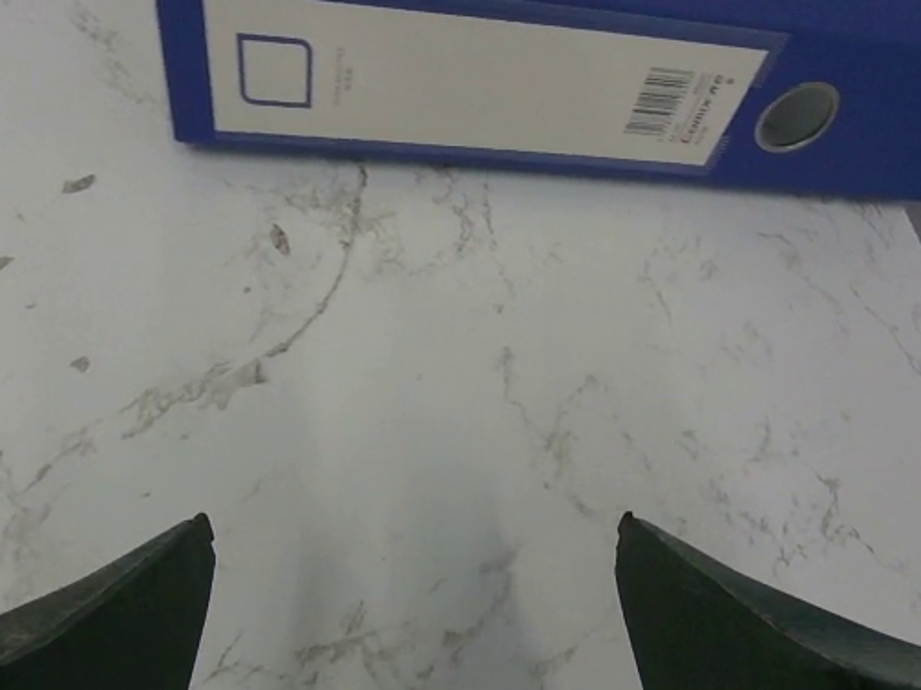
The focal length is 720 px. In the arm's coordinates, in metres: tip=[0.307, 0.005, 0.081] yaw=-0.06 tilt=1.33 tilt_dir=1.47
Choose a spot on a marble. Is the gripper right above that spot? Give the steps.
Marble: at (415, 378)
Where the gripper would land: (381, 613)
Error right in the picture ≈ 0.010 m
Error up in the picture ≈ 0.080 m
Picture right, in the arm's axes = (cos(yaw), sin(yaw)) = (cos(-0.06), sin(-0.06)) = (0.998, -0.060)
Picture up, in the arm's axes = (-sin(yaw), cos(yaw)) = (0.060, 0.998)
Move = error right · picture right + error up · picture up = 0.010 · (0.998, -0.060) + 0.080 · (0.060, 0.998) = (0.015, 0.079) m
Target = tip + move = (0.307, 0.005) + (0.015, 0.079) = (0.322, 0.084) m
Distance to move = √(0.015² + 0.079²) = 0.080 m
Lined up (within 0.02 m)? 0.080 ≥ 0.02, so no
